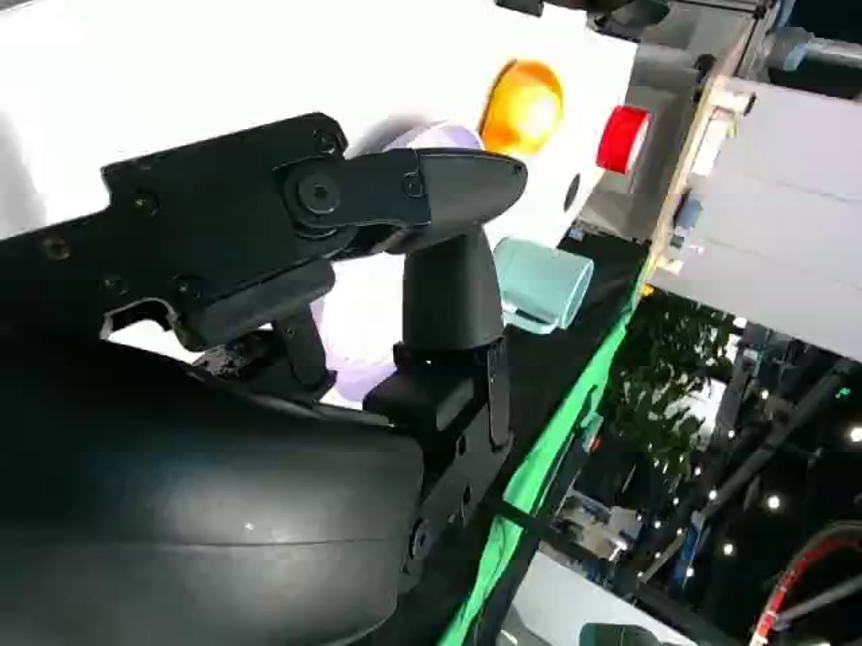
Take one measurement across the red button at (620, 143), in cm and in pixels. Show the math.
True size: about 9.4 cm
Opposite edges: (611, 169), (634, 106)
Size in the image = sqrt((634 - 611)^2 + (169 - 106)^2) = 67 px
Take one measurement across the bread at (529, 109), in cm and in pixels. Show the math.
True size: about 6.3 cm
Opposite edges: (488, 99), (563, 117)
Size in the image = sqrt((563 - 488)^2 + (117 - 99)^2) = 77 px
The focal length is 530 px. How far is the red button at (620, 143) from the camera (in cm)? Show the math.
Depth = focal length * true size / size in the image = 530 * 9.4 / 67 = 74.4 cm
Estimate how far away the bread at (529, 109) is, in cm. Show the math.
Depth = focal length * true size / size in the image = 530 * 6.3 / 77 = 43.4 cm
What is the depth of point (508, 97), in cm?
39.4
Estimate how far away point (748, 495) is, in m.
4.67
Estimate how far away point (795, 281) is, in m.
2.38
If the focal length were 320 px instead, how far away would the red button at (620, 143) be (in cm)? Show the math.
Depth = focal length * true size / size in the image = 320 * 9.4 / 67 = 44.9 cm
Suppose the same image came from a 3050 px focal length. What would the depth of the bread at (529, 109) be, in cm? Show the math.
Depth = focal length * true size / size in the image = 3050 * 6.3 / 77 = 249.5 cm
